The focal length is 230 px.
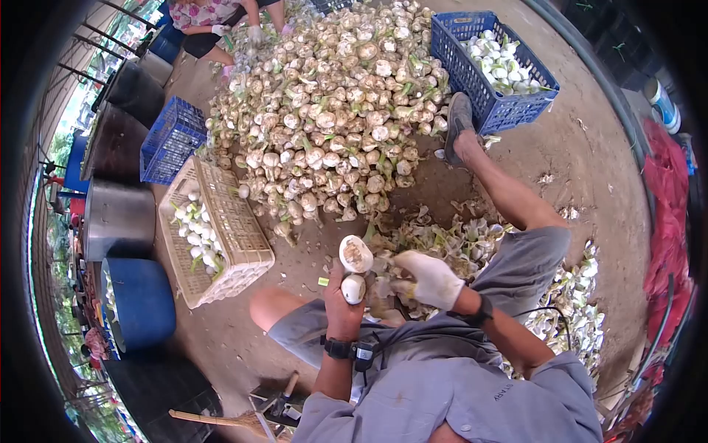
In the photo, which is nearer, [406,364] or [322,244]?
[406,364]

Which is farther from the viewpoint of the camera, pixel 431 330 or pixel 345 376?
pixel 431 330

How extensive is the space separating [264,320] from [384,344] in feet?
0.93

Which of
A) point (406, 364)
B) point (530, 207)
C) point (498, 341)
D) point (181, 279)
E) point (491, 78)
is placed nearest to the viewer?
point (498, 341)

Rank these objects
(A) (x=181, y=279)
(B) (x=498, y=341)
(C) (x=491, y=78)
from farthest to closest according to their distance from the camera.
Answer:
(A) (x=181, y=279), (C) (x=491, y=78), (B) (x=498, y=341)

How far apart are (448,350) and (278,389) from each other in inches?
34.75

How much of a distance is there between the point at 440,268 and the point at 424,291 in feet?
0.16

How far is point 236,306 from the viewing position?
0.90m

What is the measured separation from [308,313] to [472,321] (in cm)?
35.6

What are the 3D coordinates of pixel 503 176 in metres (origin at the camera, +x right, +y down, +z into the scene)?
(0.379, -0.134, 0.497)

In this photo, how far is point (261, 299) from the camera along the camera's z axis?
1.579 ft

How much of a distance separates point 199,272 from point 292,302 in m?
0.62

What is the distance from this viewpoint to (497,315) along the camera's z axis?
308 millimetres

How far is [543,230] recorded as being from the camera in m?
0.37

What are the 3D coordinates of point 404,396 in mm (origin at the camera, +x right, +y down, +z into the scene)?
(64, 237, 249)

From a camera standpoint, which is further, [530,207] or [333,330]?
[530,207]

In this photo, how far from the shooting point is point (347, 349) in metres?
0.37

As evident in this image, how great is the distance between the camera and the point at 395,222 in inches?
29.73

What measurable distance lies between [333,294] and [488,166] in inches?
20.79

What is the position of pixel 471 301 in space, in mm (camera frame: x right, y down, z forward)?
(184, 122, 324)

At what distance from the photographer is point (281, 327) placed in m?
0.47

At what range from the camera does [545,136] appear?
0.65 metres

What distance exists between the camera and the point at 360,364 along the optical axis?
0.36 metres
